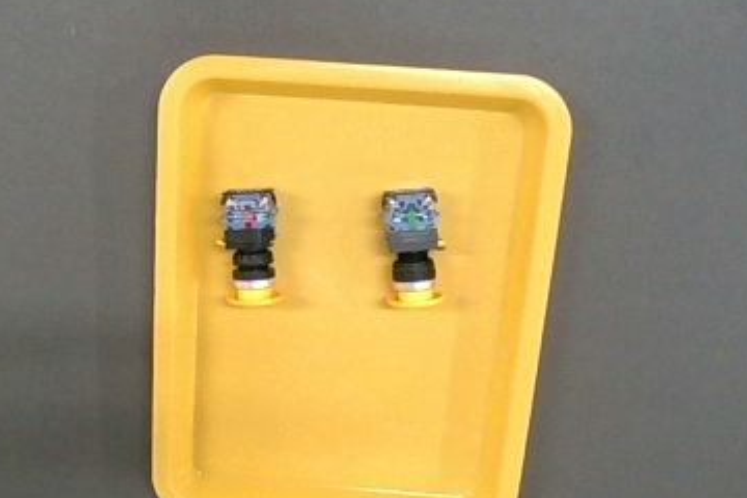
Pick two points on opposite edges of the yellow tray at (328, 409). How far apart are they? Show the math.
Real size ≈ 26.3 cm
Edge pixels: (156, 283), (544, 315)
Size in the image = √((544 − 156)² + (315 − 283)²) = 389 px
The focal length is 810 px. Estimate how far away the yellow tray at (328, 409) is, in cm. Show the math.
Distance from the camera = focal length × real size / size in the image = 810 × 26.3 / 389 = 54.8 cm
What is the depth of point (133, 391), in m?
0.603
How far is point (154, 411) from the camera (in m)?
0.577
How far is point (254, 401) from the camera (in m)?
0.596
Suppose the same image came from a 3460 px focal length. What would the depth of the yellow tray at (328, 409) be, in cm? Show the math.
Distance from the camera = focal length × real size / size in the image = 3460 × 26.3 / 389 = 233.9 cm
